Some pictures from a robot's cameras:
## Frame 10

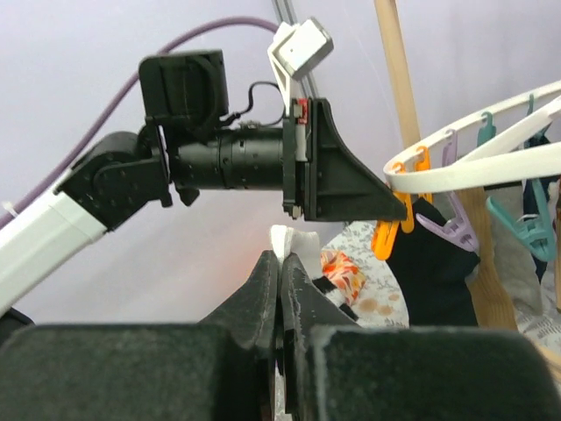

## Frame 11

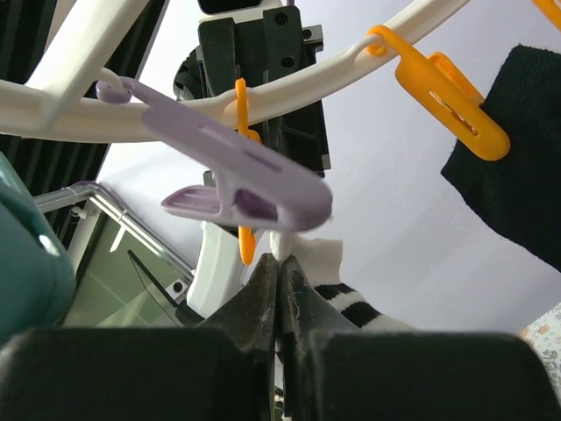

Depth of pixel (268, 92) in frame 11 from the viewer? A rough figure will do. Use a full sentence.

Looking through the camera, pixel (268, 92) in frame 11 is about 165 mm away.

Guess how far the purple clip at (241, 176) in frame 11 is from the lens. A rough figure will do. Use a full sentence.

Measured from the camera, the purple clip at (241, 176) in frame 11 is 108 mm away.

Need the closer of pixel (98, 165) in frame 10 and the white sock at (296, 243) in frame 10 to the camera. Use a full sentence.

Pixel (98, 165) in frame 10 and the white sock at (296, 243) in frame 10 differ in depth, and the closer of them is the white sock at (296, 243) in frame 10.

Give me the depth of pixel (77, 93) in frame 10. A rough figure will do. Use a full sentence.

The range from the camera to pixel (77, 93) in frame 10 is 657 mm.

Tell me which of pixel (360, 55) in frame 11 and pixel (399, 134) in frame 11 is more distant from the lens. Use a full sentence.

Of pixel (360, 55) in frame 11 and pixel (399, 134) in frame 11, the more remote from the camera is pixel (399, 134) in frame 11.

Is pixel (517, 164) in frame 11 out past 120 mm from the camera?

yes

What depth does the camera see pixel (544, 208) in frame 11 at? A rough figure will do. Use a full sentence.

From where the picture was taken, pixel (544, 208) in frame 11 is about 147 mm away.

